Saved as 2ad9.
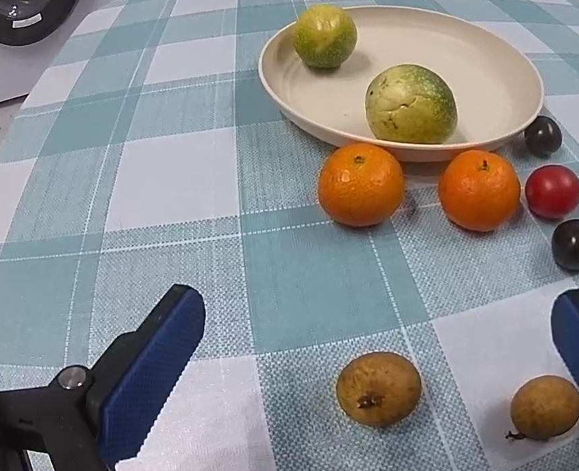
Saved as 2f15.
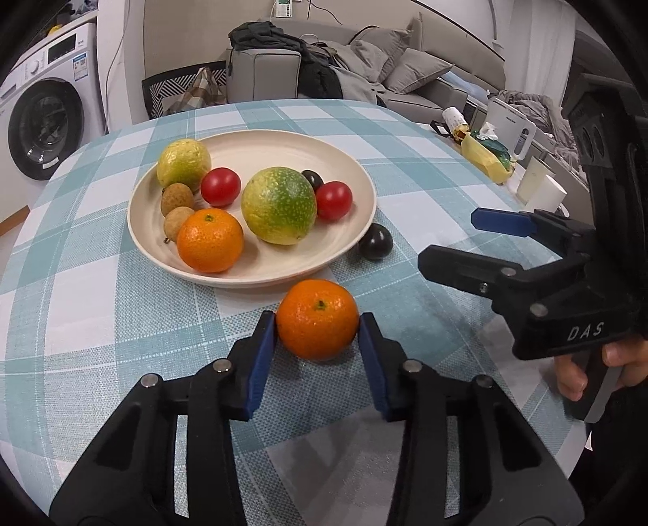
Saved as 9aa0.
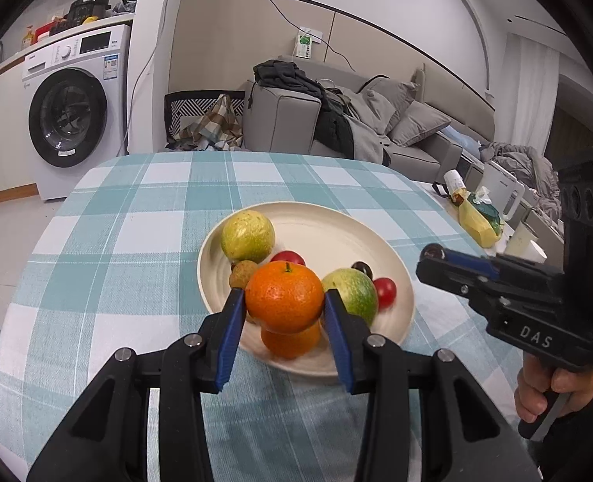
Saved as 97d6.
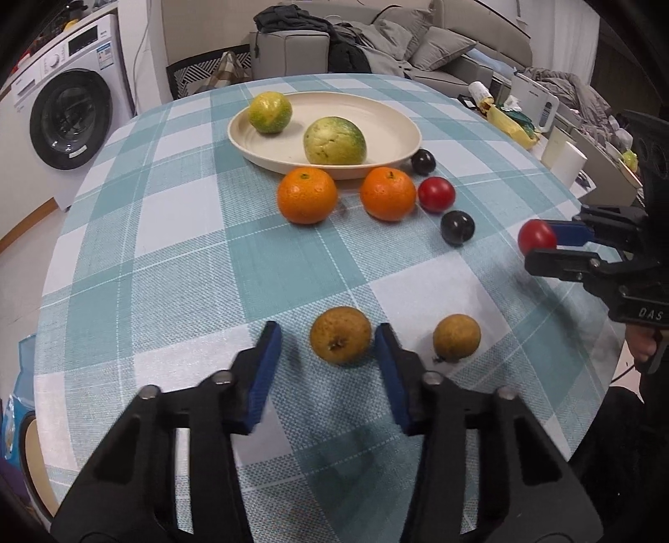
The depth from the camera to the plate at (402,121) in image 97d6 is 257 mm.
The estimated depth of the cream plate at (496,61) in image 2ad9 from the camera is 275 mm.
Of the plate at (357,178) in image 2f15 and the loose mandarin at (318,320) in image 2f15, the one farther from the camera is the plate.
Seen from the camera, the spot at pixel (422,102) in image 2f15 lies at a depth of 1171 mm.
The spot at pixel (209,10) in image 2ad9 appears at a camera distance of 399 mm.
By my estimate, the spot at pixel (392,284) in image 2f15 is 165 mm from the camera.
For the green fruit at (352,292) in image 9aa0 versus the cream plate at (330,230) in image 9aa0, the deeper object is the cream plate.
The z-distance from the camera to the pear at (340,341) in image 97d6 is 106 mm.
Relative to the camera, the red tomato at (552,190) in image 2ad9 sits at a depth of 176 mm.
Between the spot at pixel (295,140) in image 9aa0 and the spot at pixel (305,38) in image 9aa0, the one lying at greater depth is the spot at pixel (305,38) in image 9aa0.
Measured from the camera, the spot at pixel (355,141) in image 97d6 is 177 mm away.
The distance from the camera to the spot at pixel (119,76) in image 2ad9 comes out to 317 mm.
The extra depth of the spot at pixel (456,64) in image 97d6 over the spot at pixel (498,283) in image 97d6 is 976 mm.
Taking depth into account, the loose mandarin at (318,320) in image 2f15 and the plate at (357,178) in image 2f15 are 145 mm apart.
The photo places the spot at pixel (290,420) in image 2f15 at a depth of 101 mm.
